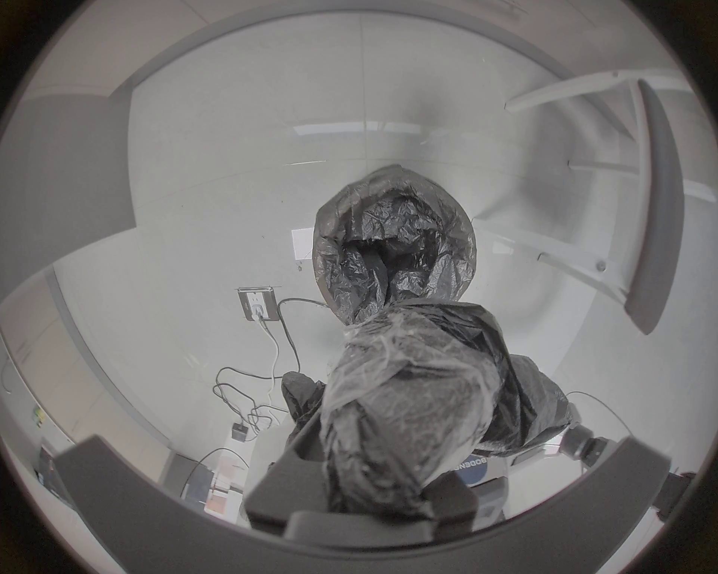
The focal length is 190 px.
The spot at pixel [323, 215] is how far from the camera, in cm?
22.8 cm
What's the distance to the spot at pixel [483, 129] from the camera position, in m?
0.363 m
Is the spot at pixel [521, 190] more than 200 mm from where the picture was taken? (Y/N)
Y
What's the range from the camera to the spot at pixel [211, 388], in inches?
29.1 in
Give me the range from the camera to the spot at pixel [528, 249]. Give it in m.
0.514 m
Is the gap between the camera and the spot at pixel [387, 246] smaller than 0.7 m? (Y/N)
Y
